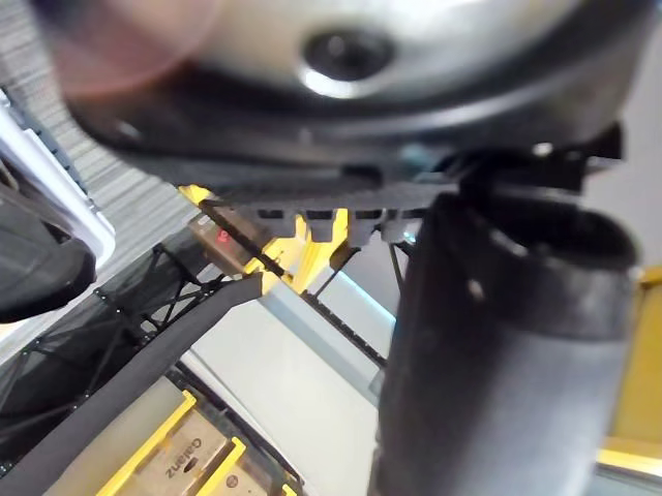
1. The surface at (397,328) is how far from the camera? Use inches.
2.5 inches
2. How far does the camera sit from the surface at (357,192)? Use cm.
6.4 centimetres
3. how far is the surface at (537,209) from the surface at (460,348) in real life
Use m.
0.025 metres
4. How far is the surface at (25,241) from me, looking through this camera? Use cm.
32.5 centimetres
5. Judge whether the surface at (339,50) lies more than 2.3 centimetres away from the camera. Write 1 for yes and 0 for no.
1
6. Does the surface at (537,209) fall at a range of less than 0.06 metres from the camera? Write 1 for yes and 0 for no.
1
